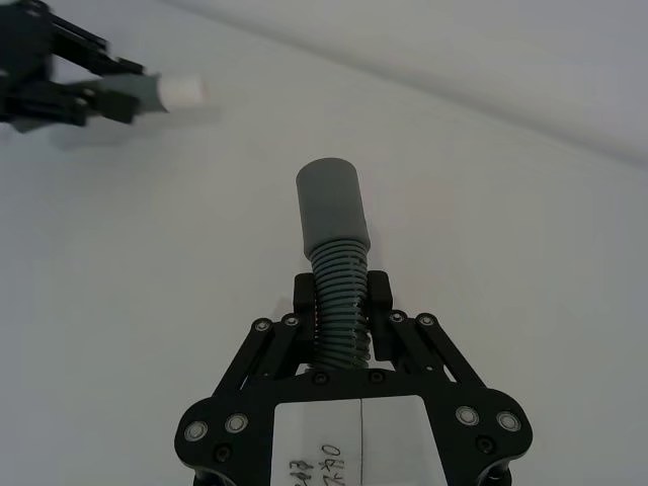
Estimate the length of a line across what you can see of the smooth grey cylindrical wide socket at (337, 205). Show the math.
Real span ≈ 2.8 cm
Edge pixels: (300, 210), (361, 202)
Span in pixels = sqrt((361 - 300)^2 + (210 - 202)^2) = 62 px
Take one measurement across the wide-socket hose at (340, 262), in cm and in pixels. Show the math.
Real span ≈ 2.4 cm
Edge pixels: (311, 265), (366, 261)
Span in pixels = sqrt((366 - 311)^2 + (265 - 261)^2) = 55 px
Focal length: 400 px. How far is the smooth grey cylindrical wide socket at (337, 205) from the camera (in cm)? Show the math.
Distance from the camera = focal length * real span / span in pixels = 400 * 2.8 / 62 = 18.1 cm
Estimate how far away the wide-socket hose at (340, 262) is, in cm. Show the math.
Distance from the camera = focal length * real span / span in pixels = 400 * 2.4 / 55 = 17.5 cm
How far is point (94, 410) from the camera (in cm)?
22.4
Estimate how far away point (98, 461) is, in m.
0.211
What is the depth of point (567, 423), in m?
0.195
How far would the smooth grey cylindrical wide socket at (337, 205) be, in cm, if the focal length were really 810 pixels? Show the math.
Distance from the camera = focal length * real span / span in pixels = 810 * 2.8 / 62 = 36.6 cm
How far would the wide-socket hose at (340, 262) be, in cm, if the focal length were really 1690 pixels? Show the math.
Distance from the camera = focal length * real span / span in pixels = 1690 * 2.4 / 55 = 73.7 cm
